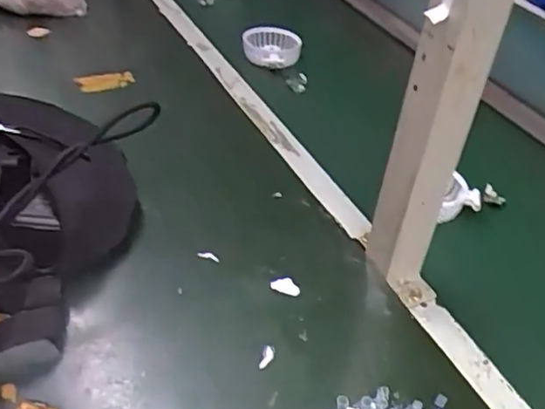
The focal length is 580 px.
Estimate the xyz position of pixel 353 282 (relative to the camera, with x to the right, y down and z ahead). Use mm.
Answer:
(75, 72, 524)

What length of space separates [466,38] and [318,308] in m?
0.248

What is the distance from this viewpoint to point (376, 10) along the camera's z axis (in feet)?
5.169

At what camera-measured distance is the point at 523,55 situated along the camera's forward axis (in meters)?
1.123

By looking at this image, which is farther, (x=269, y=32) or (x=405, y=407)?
(x=269, y=32)

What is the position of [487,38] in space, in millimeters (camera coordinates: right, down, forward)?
(150, -115, 397)

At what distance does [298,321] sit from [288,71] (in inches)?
19.95

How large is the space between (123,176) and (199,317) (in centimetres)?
17.3

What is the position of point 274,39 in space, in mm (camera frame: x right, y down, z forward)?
(4, -267, 953)

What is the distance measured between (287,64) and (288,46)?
0.106 feet

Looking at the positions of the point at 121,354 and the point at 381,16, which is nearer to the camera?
the point at 121,354

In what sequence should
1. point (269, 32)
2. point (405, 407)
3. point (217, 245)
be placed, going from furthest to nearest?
1. point (269, 32)
2. point (217, 245)
3. point (405, 407)

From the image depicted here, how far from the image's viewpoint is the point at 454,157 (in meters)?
0.458

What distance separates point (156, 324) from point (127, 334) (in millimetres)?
23

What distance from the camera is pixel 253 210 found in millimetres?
579

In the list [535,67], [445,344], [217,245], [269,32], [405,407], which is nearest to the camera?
[405,407]

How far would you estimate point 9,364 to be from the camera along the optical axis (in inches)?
17.33

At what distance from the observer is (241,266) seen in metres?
0.529

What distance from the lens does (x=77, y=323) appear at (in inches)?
18.80

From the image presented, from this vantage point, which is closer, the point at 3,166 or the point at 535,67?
the point at 3,166

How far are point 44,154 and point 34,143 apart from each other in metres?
0.017

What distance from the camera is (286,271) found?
1.726 feet

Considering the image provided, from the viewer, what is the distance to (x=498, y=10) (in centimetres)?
38.6
